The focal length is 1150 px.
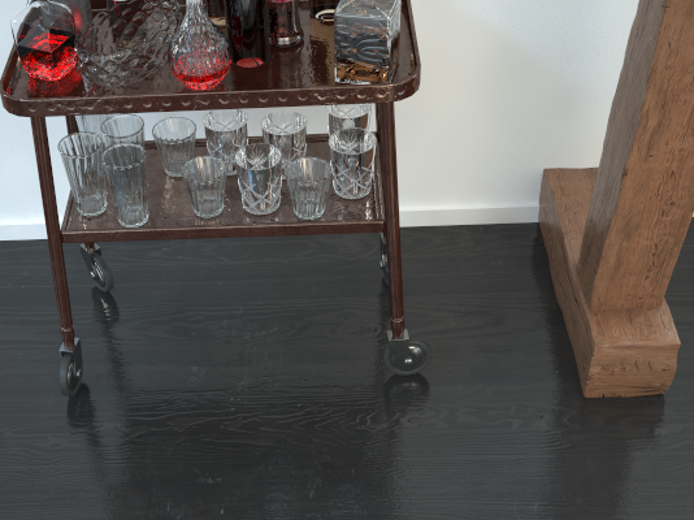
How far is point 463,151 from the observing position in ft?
9.22

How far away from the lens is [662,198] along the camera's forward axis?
87.3 inches

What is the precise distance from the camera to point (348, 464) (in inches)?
91.3

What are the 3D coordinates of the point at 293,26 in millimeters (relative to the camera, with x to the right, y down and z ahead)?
(-102, -434, 2178)

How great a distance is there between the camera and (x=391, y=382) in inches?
98.4

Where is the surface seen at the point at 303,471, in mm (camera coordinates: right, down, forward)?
(-87, 426, 2305)

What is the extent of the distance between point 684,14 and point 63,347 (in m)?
1.38

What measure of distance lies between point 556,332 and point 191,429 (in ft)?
2.78

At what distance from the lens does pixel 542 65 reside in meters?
2.67

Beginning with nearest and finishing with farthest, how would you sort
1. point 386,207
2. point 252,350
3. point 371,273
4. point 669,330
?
point 386,207 → point 669,330 → point 252,350 → point 371,273

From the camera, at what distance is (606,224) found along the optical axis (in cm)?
229

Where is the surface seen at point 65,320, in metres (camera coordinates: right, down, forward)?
(-0.59, 0.13, 2.38)

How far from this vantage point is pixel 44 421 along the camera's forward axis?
7.91 feet

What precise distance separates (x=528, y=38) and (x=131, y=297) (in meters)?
1.08

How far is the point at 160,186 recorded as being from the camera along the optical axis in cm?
239

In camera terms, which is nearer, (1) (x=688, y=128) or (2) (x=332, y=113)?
(1) (x=688, y=128)

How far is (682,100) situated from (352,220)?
0.63 m

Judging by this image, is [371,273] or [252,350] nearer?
[252,350]

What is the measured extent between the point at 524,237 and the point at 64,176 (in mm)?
1142

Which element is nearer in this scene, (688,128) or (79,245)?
(688,128)

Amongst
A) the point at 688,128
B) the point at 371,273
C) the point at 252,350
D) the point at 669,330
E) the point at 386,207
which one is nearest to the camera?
the point at 688,128

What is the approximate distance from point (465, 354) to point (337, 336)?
0.29m

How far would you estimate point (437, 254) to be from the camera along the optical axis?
112 inches
